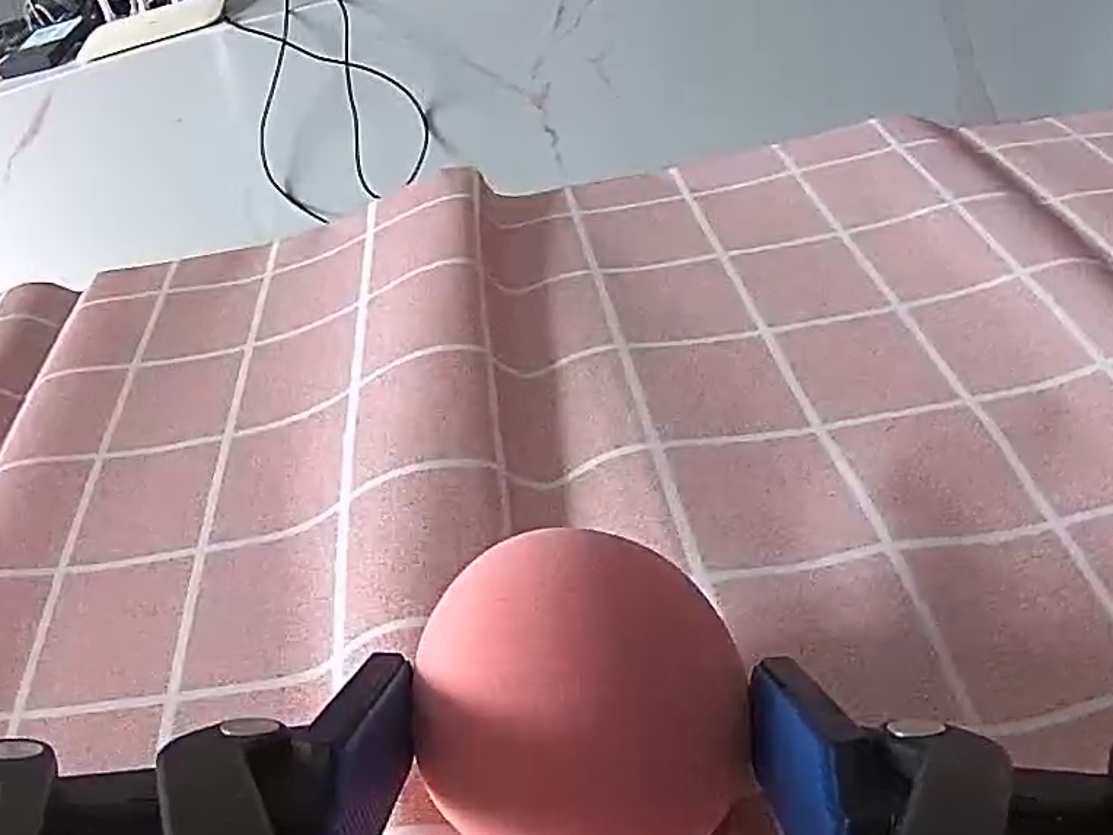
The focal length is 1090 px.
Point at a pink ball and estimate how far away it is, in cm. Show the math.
Location: (584, 692)
Edges: (414, 705), (746, 705)
Apparent size = 746 − 414 = 332 px
True size ≈ 4.3 cm
Depth = focal length × true size ÷ apparent size = 1090 × 4.3 ÷ 332 = 14.1 cm
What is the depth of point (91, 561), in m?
0.24
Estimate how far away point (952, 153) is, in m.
0.35
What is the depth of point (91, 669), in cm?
21.4
